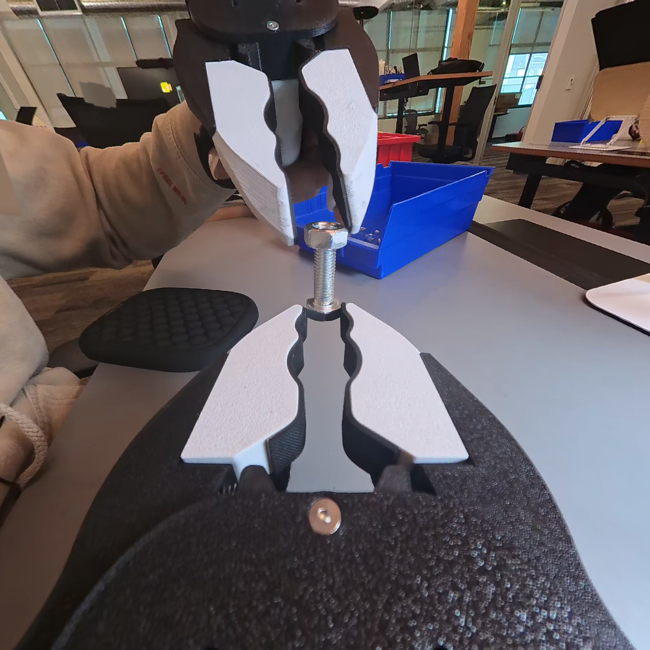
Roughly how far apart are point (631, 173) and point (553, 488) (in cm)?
188.6

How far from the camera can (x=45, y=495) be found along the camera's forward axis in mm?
180

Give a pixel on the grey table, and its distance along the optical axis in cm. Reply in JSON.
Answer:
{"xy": [457, 334], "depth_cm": 28.1}

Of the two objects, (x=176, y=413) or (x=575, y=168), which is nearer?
(x=176, y=413)

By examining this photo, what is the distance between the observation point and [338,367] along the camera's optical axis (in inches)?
10.05

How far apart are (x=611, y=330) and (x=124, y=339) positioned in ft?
1.601

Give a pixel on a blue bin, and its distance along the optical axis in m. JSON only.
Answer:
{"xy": [439, 225], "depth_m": 0.421}

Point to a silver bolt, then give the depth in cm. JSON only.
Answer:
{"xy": [324, 278], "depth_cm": 12.2}

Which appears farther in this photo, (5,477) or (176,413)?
(5,477)

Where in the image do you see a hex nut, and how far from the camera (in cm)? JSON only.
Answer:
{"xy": [325, 236], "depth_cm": 10.9}

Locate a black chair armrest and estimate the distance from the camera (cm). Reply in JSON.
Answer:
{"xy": [169, 327], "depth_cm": 29.0}

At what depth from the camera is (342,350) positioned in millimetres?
273

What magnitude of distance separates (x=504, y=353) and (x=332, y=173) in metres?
0.233

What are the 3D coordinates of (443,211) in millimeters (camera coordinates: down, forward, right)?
(-169, 405, 176)

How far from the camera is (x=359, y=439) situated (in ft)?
0.231

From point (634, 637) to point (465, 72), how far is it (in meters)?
3.703

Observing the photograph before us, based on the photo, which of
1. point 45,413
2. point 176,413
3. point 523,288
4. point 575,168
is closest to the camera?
point 176,413

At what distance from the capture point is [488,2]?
4.521m

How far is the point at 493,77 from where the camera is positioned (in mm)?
4358

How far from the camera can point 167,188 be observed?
270 mm

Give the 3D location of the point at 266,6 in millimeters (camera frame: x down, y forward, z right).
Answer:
(-152, 130, -28)

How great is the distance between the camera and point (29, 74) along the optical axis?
4559mm
